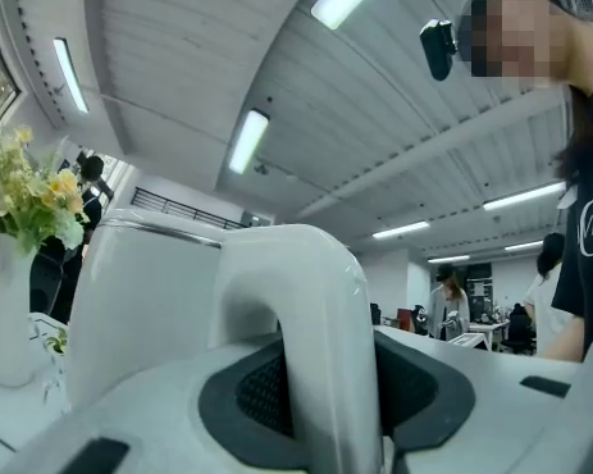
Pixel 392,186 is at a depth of 2.75 m.
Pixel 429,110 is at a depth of 1.43 m.
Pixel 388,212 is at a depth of 3.51 m.
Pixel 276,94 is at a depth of 1.75 m.
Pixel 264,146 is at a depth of 2.59 m.
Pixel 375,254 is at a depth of 5.38 m.
